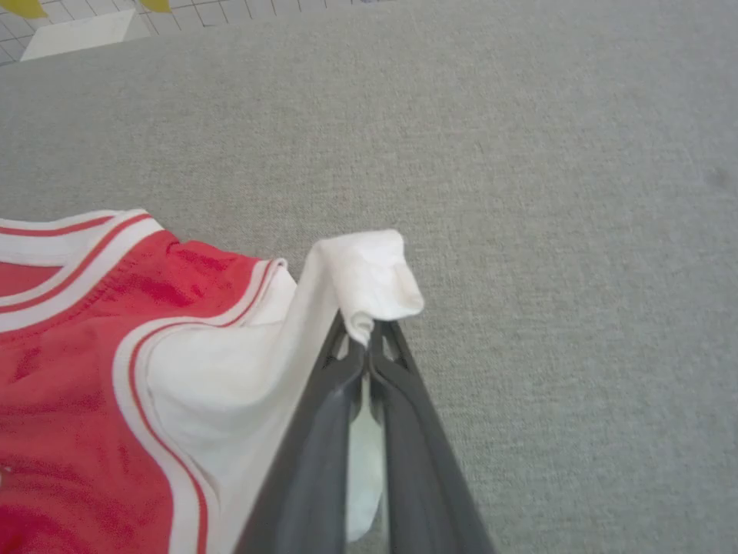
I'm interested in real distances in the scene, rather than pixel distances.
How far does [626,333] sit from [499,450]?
72 millimetres

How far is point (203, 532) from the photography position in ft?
0.413

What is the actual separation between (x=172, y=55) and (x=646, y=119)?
0.301 meters

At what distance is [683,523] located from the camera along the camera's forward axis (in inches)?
5.24

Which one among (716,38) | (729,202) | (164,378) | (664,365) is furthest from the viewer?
(716,38)

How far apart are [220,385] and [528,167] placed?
17.2cm

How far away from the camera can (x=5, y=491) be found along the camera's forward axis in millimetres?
128

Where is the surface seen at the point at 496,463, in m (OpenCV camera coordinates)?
(0.047, 0.068, 0.141)

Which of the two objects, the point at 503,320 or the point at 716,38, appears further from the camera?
the point at 716,38

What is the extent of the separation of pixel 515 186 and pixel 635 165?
0.063 m

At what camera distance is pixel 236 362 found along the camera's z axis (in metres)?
0.127

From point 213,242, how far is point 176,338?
63mm

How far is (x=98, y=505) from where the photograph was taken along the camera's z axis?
0.418 feet

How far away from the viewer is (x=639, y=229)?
0.177 meters

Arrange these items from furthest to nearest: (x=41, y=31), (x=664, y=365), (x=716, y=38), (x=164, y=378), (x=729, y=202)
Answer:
(x=41, y=31) > (x=716, y=38) > (x=729, y=202) > (x=664, y=365) > (x=164, y=378)

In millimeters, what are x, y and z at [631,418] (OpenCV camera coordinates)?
(99, 53, 146)

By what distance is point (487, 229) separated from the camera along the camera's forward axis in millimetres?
178

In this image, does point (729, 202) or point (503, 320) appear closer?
point (503, 320)

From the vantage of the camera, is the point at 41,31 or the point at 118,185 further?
the point at 41,31

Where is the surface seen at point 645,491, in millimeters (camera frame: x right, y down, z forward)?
(99, 77, 137)

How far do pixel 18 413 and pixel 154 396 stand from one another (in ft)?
0.213

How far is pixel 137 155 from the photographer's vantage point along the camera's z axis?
0.211m

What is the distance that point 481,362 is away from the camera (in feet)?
0.507
